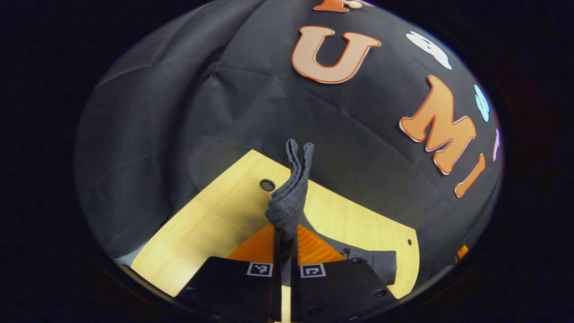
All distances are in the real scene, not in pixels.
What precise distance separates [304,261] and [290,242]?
0.112 ft

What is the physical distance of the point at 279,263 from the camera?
0.075 m

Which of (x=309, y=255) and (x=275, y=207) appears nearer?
(x=309, y=255)

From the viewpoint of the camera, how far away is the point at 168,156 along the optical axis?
44.0 cm

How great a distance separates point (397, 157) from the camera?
15.32 inches

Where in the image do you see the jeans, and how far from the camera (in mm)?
(289, 197), 133 mm

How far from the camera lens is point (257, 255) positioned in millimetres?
81

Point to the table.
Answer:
(215,211)

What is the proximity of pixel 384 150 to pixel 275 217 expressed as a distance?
1.483ft

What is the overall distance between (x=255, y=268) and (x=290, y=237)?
0.184 feet

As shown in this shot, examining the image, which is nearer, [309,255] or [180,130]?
[309,255]

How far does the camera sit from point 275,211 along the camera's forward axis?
12.6 cm

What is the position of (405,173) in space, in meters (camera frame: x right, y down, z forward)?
(0.433, 0.037, 0.395)

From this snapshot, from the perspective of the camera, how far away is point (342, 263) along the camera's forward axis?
65 mm

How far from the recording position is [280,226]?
0.395 ft

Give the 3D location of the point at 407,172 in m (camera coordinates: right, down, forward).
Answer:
(0.440, 0.034, 0.388)

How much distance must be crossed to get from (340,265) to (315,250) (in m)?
0.031

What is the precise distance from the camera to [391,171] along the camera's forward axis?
0.420 metres

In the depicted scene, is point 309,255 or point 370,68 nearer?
point 309,255
